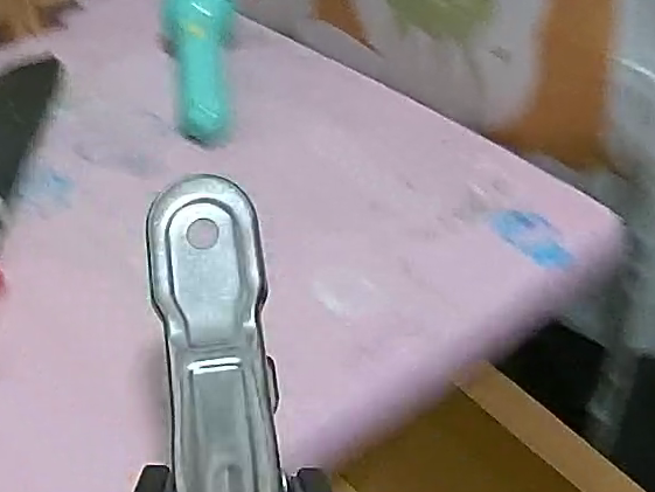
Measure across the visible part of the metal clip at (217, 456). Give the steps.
Actual size ≈ 1.7 cm
Edge pixels: (171, 461), (277, 451)
Size in pixels = √((277 - 171)² + (461 - 451)²) = 106 px
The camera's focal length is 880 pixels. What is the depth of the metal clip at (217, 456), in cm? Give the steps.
Distance from the camera = focal length · actual size / size in pixels = 880 · 1.7 / 106 = 14.1 cm
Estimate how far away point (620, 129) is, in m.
0.292
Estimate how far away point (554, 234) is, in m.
0.283
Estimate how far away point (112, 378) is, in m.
0.261
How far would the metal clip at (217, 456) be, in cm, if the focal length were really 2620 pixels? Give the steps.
Distance from the camera = focal length · actual size / size in pixels = 2620 · 1.7 / 106 = 42.0 cm
